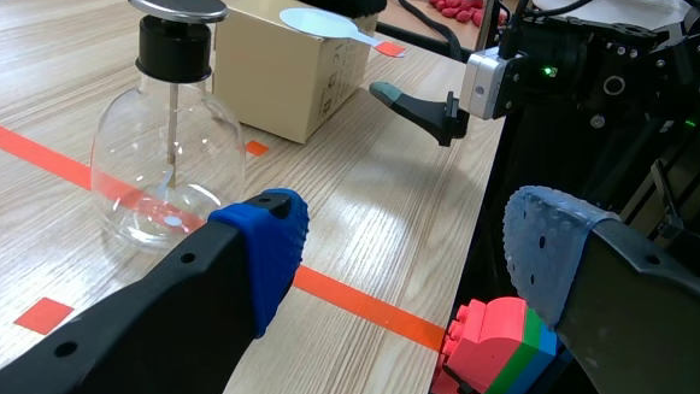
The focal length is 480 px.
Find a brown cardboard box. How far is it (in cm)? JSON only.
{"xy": [283, 78], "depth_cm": 41.5}
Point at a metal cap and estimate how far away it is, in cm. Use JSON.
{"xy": [170, 3], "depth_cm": 23.9}
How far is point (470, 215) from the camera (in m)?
0.422
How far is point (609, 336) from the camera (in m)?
0.095
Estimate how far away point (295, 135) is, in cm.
44.3
